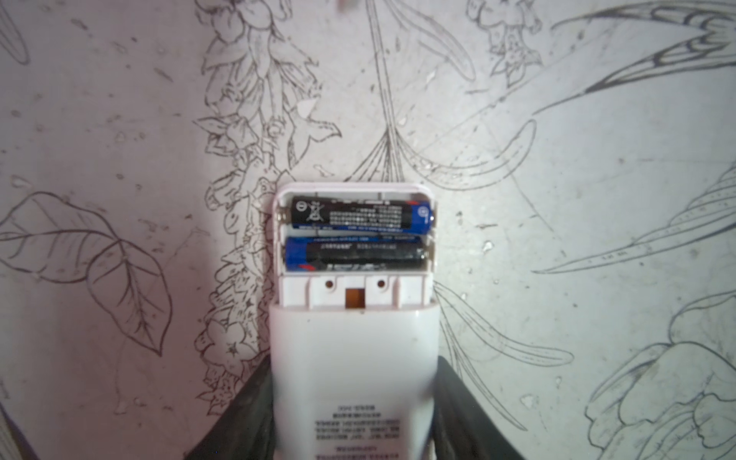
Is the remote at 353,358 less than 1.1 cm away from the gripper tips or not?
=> no
